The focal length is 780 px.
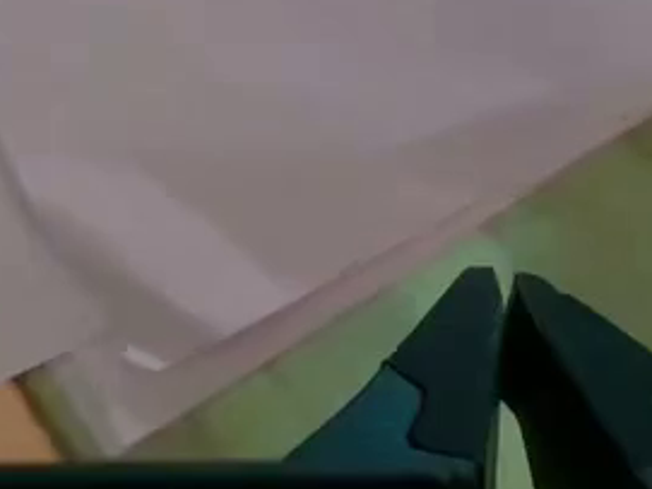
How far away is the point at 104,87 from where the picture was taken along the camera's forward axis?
0.139m

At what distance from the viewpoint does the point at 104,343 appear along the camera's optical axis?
14.6cm

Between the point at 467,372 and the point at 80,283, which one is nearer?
the point at 467,372

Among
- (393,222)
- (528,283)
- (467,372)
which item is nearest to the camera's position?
(467,372)

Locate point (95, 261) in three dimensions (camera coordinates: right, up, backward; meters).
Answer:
(-0.040, -0.003, -0.144)

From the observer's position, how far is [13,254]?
0.489 ft

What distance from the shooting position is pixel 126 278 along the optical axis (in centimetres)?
14.3

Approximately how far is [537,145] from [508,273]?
0.021 meters

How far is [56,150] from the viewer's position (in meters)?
0.144

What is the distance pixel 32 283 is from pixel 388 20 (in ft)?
0.261

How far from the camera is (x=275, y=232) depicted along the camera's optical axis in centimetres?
13.4

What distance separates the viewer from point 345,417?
6.5 cm

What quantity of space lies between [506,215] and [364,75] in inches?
1.27

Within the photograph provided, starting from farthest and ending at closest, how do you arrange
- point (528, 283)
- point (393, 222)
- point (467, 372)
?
point (393, 222), point (528, 283), point (467, 372)

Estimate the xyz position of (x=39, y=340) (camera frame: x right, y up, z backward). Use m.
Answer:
(-0.050, -0.017, -0.150)

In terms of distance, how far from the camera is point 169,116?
136 millimetres

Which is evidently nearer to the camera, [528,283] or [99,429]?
[528,283]

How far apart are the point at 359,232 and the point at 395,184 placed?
10 mm

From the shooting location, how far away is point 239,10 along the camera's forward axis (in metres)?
0.130

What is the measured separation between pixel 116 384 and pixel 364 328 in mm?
47

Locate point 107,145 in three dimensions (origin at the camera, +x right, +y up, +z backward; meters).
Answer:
(-0.037, 0.017, -0.141)
